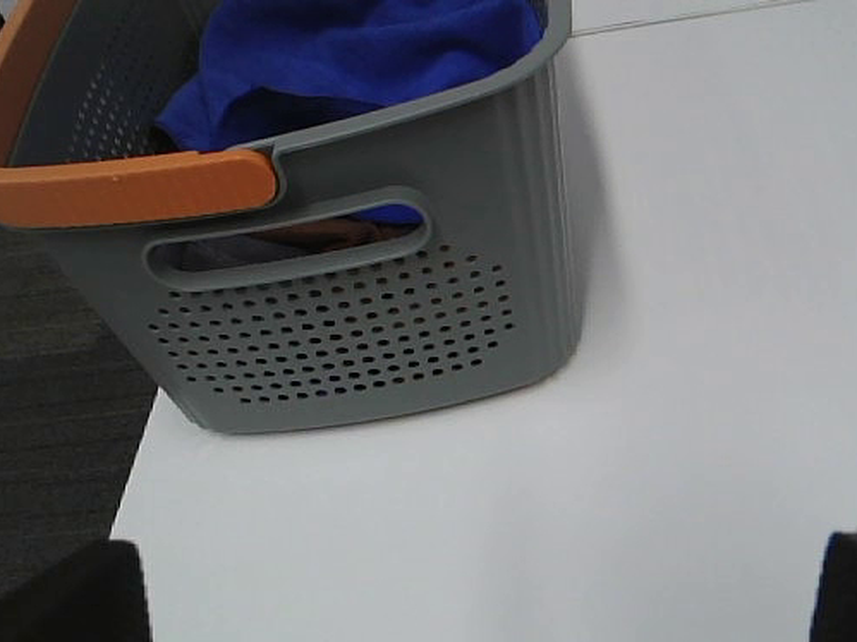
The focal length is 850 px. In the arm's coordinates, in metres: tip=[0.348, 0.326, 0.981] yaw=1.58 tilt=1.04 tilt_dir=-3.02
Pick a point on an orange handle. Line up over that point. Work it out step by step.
Orange handle: pixel (98, 172)
Going straight down, the gripper lands: below the image
Error right in the image ~ -0.154 m
Error up in the image ~ 0.203 m
Image right, in the arm's axes = (cos(yaw), sin(yaw)) = (cos(1.58), sin(1.58)) = (-0.009, 1.000)
Image up, in the arm's axes = (-sin(yaw), cos(yaw)) = (-1.000, -0.009)
Move = error right * image right + error up * image up = -0.154 * (-0.009, 1.000) + 0.203 * (-1.000, -0.009) = (-0.202, -0.156) m
New position = tip + move = (0.348, 0.326) + (-0.202, -0.156) = (0.146, 0.170) m
Length of the move = sqrt((-0.202)**2 + (-0.156)**2) = 0.255 m
Lined up before moving (within 0.02 m)? 0.255 >= 0.02, so no
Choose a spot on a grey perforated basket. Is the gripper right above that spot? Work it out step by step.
Grey perforated basket: pixel (383, 328)
Going straight down, the gripper lands: below the image
Error right in the image ~ -0.076 m
Error up in the image ~ 0.217 m
Image right, in the arm's axes = (cos(yaw), sin(yaw)) = (cos(1.58), sin(1.58)) = (-0.009, 1.000)
Image up, in the arm's axes = (-sin(yaw), cos(yaw)) = (-1.000, -0.009)
Move = error right * image right + error up * image up = -0.076 * (-0.009, 1.000) + 0.217 * (-1.000, -0.009) = (-0.216, -0.078) m
New position = tip + move = (0.348, 0.326) + (-0.216, -0.078) = (0.132, 0.248) m
Length of the move = sqrt((-0.216)**2 + (-0.078)**2) = 0.230 m
Lined up (within 0.02 m)? 0.230 >= 0.02, so no
